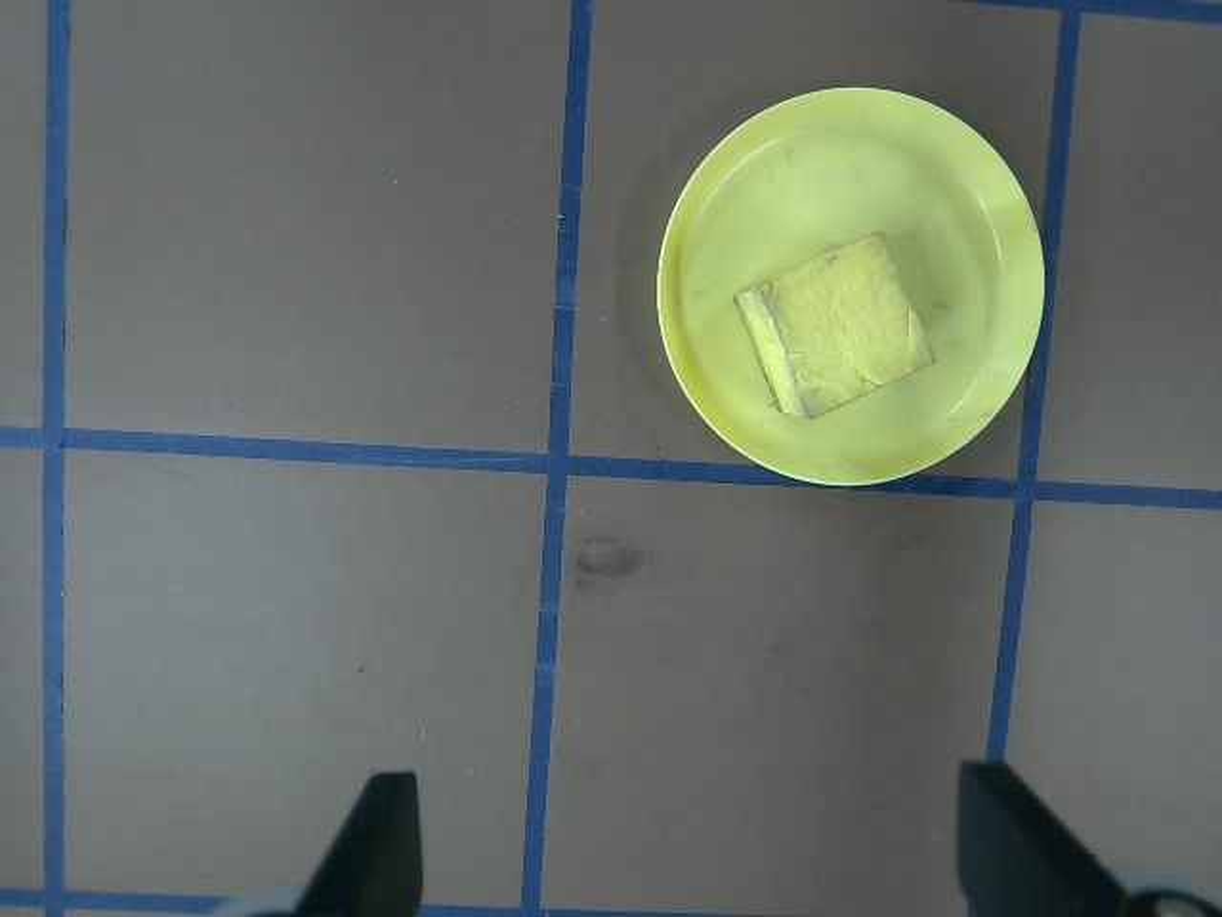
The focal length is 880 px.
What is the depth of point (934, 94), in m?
0.430
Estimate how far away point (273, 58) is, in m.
0.415
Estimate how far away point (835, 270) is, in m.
0.377
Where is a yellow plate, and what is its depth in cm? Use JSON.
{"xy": [833, 167], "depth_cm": 42.9}
